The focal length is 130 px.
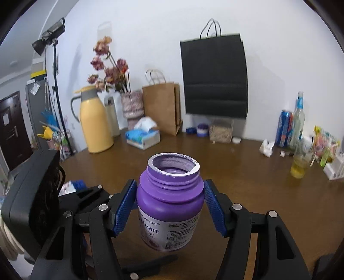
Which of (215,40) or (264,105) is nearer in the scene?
(215,40)

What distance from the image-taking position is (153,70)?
63.3 cm

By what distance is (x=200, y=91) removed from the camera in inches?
18.27

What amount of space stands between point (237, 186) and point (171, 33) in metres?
0.719

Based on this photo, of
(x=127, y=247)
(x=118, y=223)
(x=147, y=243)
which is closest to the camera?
(x=118, y=223)

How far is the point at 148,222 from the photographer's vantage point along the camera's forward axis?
0.093 meters

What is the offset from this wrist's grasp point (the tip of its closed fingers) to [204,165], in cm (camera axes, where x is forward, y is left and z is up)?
(27.9, -10.9, -2.5)

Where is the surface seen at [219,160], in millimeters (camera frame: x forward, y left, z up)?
(425, -170, -48)

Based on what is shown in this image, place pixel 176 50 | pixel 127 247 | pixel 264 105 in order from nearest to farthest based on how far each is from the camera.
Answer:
1. pixel 127 247
2. pixel 264 105
3. pixel 176 50

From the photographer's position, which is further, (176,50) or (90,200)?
(176,50)

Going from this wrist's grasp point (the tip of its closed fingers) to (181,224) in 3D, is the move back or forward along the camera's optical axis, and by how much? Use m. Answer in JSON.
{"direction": "back", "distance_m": 0.039}

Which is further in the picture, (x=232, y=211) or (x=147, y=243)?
(x=147, y=243)

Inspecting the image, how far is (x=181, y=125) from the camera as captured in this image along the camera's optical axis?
0.704 m

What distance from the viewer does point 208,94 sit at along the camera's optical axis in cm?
45.2

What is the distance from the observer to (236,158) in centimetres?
42.1

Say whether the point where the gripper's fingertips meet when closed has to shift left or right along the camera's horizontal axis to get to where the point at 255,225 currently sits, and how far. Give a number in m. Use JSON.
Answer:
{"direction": "right", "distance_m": 0.052}

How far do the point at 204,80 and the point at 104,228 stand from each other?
506 mm

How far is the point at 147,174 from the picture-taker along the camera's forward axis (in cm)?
10.3

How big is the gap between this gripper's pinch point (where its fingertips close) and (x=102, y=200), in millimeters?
94

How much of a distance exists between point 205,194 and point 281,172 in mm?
395

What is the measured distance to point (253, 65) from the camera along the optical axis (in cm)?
40.4

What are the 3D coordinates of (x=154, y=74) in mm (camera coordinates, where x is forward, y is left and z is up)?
(636, 79, 388)

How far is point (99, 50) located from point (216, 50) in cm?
46.3

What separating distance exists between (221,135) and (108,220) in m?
0.534

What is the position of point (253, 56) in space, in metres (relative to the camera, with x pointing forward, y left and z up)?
(0.383, -0.361, 0.386)

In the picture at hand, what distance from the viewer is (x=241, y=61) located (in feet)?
1.093

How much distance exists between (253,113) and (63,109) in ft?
7.127
